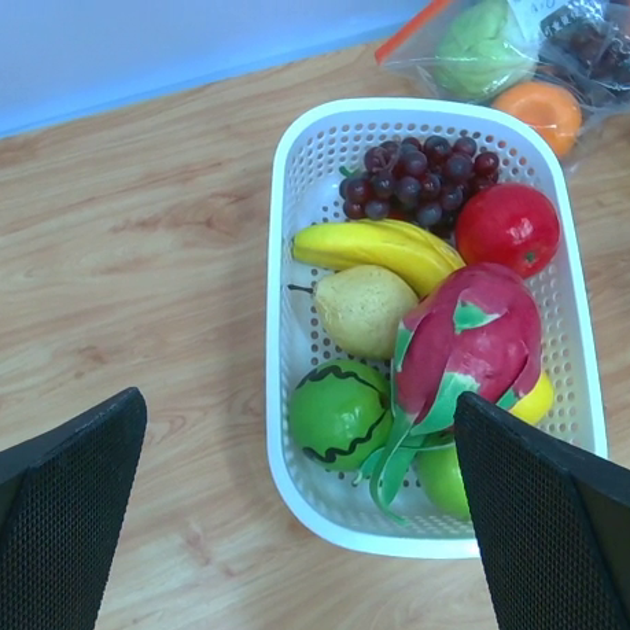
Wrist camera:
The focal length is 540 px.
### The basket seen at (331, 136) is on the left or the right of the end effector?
My answer: right.

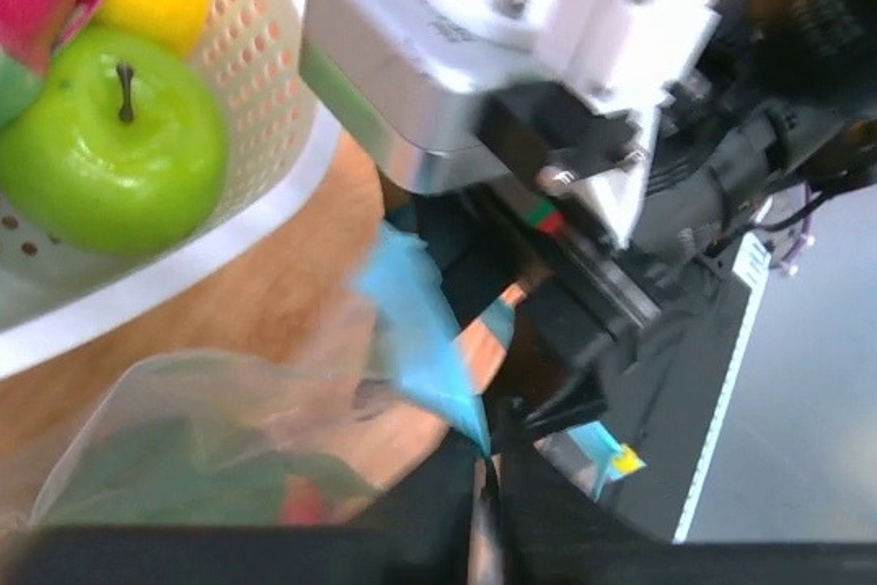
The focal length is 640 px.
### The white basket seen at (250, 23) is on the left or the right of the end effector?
My answer: left.

